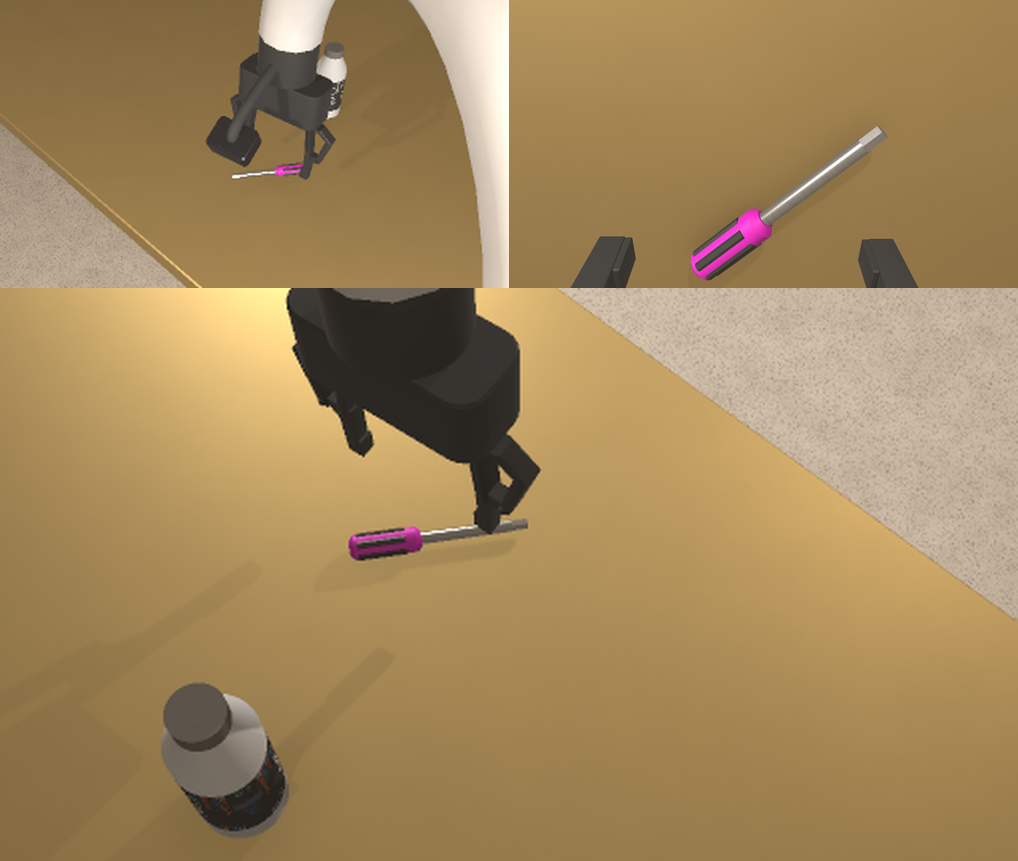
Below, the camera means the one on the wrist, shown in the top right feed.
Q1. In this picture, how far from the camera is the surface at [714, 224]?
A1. 19.6cm

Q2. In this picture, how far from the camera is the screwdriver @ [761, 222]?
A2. 18.0cm

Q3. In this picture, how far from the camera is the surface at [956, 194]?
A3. 19.1cm

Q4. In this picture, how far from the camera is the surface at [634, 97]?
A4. 16.3cm

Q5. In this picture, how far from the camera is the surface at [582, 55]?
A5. 15.5cm

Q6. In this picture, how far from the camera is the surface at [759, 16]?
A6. 15.0cm

